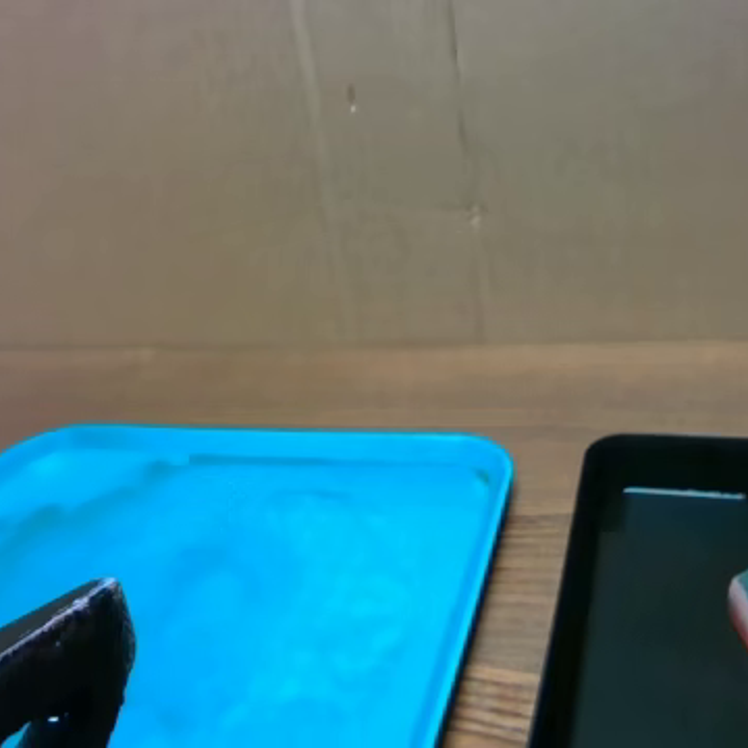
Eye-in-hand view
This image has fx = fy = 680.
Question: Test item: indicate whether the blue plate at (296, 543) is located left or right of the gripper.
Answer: Left.

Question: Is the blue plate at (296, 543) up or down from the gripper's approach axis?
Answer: Down.

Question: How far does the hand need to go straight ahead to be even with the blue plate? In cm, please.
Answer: Approximately 25.7 cm.

